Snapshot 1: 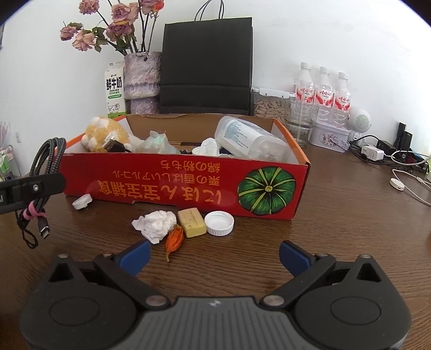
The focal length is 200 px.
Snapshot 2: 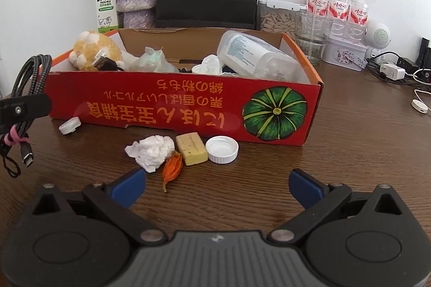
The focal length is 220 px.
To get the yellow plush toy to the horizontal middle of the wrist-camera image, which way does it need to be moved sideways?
Right

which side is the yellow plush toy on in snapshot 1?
Left

